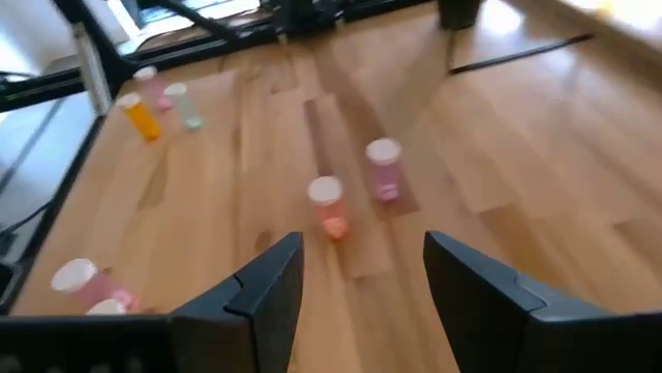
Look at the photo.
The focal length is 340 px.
If someone pokes the left side of the white cap at (77, 273) from the camera's perspective, does it slide farther or closer with respect to the light pink medicine bottle at (325, 188)? -> closer
Which word wrongly describes where the white cap at (77, 273) is relative to the light pink medicine bottle at (325, 188), left or right? -> right
